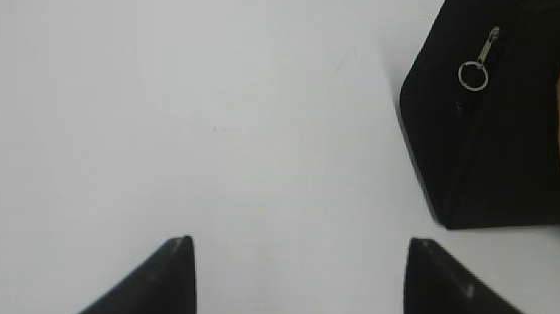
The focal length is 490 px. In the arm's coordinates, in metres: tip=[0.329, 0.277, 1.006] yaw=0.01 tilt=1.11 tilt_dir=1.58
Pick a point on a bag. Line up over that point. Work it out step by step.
Bag: at (511, 137)
Where the gripper would land: below the picture
Gap right in the picture ≈ 0.150 m
Gap up in the picture ≈ 0.176 m
Picture right, in the arm's axes = (cos(yaw), sin(yaw)) = (cos(0.01), sin(0.01)) = (1.000, 0.010)
Picture up, in the arm's axes = (-sin(yaw), cos(yaw)) = (-0.010, 1.000)
Move = gap right × picture right + gap up × picture up = 0.150 × (1.000, 0.010) + 0.176 × (-0.010, 1.000) = (0.148, 0.177) m
Target = tip + move = (0.329, 0.277) + (0.148, 0.177) = (0.477, 0.454) m
Distance to move = √(0.148² + 0.177²) = 0.231 m
Lined up to begin with (within 0.02 m)? 0.231 ≥ 0.02, so no
